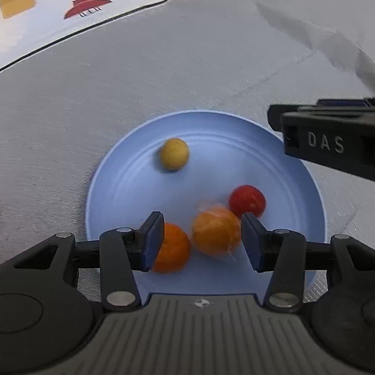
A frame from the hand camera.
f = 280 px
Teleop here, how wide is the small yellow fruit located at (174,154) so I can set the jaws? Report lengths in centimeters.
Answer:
Something like 2.8 centimeters.
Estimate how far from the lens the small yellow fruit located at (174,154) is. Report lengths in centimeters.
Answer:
Somewhere near 24.0 centimeters.
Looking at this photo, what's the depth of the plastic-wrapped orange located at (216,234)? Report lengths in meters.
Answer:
The camera is 0.190 meters from the plastic-wrapped orange located at (216,234).
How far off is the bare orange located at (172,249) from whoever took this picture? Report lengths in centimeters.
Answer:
Roughly 18.8 centimeters from the viewpoint.
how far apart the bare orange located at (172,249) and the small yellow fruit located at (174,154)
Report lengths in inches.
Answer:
3.3 inches
